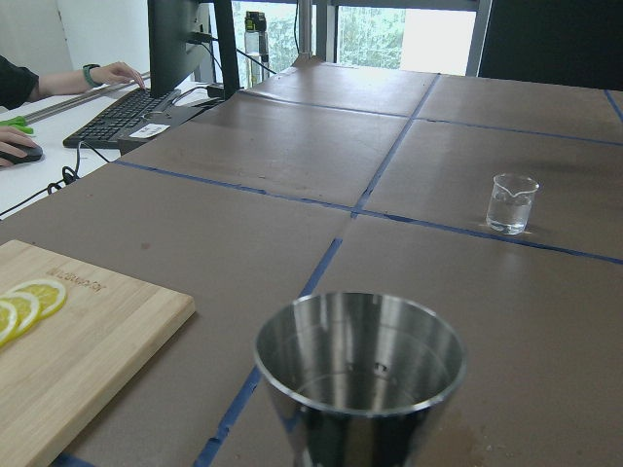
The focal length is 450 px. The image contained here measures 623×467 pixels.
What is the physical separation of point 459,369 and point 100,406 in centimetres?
25.6

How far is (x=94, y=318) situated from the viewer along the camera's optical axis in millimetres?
390

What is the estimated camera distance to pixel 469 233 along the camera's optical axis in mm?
544

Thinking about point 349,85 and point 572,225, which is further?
point 349,85

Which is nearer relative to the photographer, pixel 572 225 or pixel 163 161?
pixel 572 225

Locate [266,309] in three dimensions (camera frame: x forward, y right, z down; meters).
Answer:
(0.429, -0.043, 0.070)

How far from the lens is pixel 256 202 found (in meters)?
0.603

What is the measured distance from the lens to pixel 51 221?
55.7 cm

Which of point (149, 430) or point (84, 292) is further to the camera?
point (84, 292)

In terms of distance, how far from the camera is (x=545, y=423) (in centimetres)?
32.9

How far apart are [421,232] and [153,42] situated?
605mm

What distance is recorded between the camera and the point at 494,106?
97.2 cm

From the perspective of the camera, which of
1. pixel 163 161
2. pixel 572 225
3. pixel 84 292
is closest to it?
pixel 84 292

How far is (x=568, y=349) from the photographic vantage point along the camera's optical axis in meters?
0.389

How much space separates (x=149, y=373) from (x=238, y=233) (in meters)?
0.212

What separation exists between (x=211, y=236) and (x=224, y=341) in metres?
0.172

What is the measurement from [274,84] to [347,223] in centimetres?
66.4

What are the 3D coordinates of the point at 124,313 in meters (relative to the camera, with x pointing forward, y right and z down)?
(0.397, -0.165, 0.068)

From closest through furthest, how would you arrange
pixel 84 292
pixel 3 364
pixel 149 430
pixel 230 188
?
pixel 149 430 < pixel 3 364 < pixel 84 292 < pixel 230 188

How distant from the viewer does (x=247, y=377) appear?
1.189 ft

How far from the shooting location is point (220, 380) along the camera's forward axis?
1.179ft

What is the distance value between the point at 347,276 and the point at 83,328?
24.9 cm

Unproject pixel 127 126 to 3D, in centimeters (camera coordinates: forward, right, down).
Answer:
(107.5, -43.9, -26.0)
